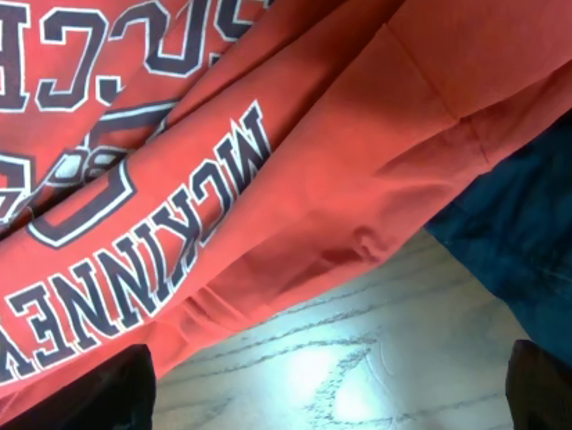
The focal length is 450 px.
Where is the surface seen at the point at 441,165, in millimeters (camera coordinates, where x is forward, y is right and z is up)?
(186, 66, 21)

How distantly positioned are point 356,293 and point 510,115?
0.116 m

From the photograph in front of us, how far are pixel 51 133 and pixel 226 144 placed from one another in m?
0.084

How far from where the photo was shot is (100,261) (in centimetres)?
22.7

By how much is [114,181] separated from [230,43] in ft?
0.274

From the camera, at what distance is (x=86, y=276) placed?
0.753 ft

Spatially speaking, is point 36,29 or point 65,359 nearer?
point 36,29

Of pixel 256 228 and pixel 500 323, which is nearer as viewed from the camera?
pixel 256 228

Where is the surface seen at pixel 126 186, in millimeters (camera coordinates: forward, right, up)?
(215, -73, 13)

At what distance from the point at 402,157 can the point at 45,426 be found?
0.157 metres

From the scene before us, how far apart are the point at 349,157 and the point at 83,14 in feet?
0.441

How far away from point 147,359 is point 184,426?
7.69 inches

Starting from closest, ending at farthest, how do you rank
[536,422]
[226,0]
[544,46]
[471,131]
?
[536,422], [544,46], [471,131], [226,0]

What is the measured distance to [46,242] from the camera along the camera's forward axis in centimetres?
22.6

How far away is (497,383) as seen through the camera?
237mm

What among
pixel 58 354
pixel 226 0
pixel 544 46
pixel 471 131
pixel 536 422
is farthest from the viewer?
pixel 58 354

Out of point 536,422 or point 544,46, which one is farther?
point 544,46

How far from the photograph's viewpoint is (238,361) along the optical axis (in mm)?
253

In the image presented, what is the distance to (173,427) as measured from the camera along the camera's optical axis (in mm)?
266

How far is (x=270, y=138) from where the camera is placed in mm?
203

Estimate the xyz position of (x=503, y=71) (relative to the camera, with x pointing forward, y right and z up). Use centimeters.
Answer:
(16.4, 8.3, 5.5)

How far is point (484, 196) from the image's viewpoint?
208 mm

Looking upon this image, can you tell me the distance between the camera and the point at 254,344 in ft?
0.821
